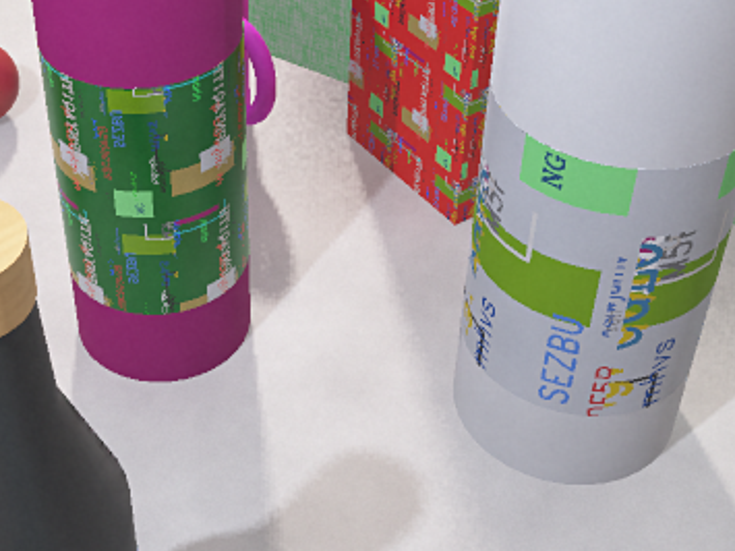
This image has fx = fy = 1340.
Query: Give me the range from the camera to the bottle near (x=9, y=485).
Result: 0.305 meters
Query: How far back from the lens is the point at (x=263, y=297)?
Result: 0.597 meters
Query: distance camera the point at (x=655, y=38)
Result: 0.391 meters
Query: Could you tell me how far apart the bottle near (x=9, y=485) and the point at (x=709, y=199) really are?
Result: 0.245 meters
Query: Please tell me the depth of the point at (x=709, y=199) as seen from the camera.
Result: 0.441 meters
